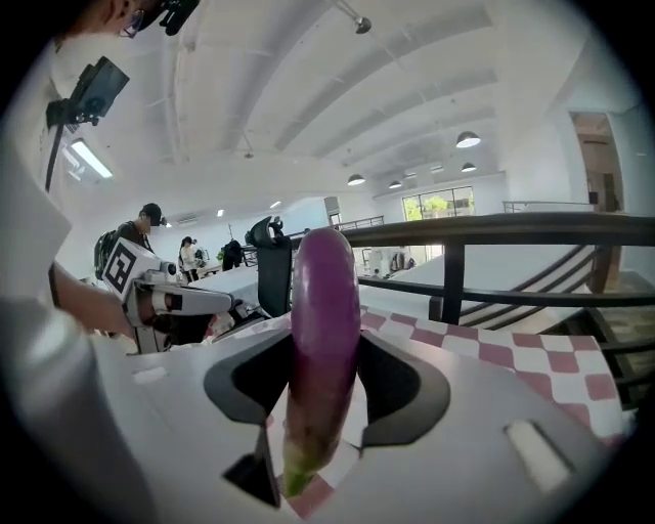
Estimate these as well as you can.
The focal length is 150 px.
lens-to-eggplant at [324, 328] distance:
0.08 m.
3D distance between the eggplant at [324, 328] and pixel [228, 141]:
4.64 m.
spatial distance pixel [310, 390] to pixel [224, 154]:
5.06 m.
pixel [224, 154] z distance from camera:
3.23 m.
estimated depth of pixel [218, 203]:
4.18 m.
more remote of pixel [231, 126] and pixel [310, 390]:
Pixel [231, 126].
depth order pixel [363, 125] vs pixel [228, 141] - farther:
Pixel [363, 125].
